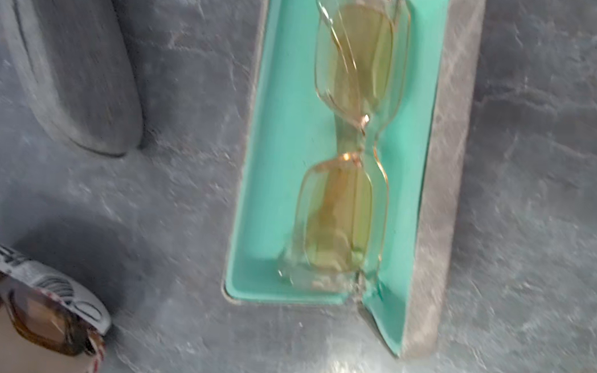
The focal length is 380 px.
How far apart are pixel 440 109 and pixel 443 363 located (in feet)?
0.421

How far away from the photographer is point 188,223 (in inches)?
10.71

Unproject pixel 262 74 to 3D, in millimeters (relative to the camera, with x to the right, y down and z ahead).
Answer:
(-14, -48, 184)

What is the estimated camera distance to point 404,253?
0.154 metres

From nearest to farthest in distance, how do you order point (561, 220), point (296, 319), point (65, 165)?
point (561, 220)
point (296, 319)
point (65, 165)

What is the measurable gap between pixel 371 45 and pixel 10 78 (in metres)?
0.316

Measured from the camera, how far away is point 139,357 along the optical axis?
0.288m

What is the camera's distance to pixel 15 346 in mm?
309

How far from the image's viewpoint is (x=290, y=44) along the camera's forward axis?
0.190 metres

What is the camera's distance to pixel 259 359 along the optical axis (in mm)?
243

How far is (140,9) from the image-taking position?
11.72 inches

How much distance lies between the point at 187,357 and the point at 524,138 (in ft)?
0.797

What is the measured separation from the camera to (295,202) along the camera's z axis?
19.6 cm

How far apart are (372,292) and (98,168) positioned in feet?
0.737

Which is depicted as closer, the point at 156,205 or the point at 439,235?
the point at 439,235

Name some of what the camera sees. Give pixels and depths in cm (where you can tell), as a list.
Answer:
- closed grey fabric case [64,29]: 26.2 cm
- glasses case [262,177]

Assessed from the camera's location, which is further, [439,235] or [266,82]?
[266,82]

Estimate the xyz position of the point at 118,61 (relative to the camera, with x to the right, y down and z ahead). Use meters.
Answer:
(-0.112, -0.075, 0.281)
